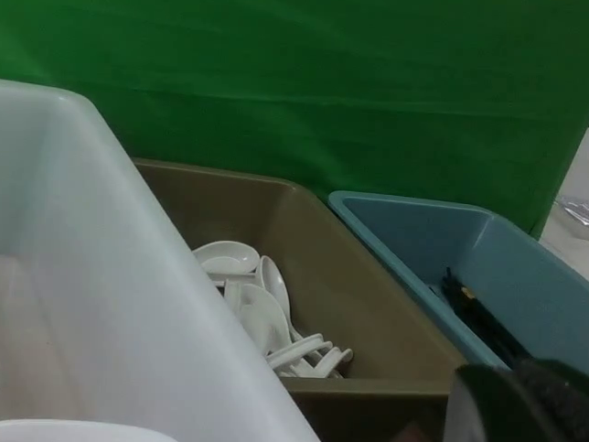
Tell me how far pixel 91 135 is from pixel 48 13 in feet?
0.40

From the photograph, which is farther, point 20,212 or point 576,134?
point 576,134

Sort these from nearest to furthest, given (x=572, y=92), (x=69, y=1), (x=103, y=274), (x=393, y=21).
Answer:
(x=103, y=274) → (x=69, y=1) → (x=393, y=21) → (x=572, y=92)

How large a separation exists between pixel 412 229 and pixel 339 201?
101mm

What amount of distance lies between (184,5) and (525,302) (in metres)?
0.47

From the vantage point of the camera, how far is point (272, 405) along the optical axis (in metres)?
0.39

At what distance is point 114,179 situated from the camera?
545 mm

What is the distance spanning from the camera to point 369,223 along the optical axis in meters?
0.85

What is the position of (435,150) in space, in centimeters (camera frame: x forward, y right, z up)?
(86.1, 14.2, 7.2)

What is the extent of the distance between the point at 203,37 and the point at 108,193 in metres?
0.21

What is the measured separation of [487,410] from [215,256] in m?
0.66

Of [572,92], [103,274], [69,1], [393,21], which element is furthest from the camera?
[572,92]

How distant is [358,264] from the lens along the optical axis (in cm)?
72.5

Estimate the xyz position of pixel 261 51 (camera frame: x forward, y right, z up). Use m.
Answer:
(0.724, -0.029, 0.149)

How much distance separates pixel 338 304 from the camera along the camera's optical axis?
0.73 m

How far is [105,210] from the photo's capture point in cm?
54.4

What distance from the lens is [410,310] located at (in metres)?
0.67

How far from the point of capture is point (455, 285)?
3.033 ft

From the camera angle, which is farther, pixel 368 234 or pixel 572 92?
pixel 572 92

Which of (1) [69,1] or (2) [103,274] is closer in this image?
(2) [103,274]

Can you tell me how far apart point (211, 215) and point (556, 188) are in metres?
0.41

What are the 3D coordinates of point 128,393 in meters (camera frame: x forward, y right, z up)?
(0.486, -0.099, -0.103)

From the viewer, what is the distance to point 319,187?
32.55 inches
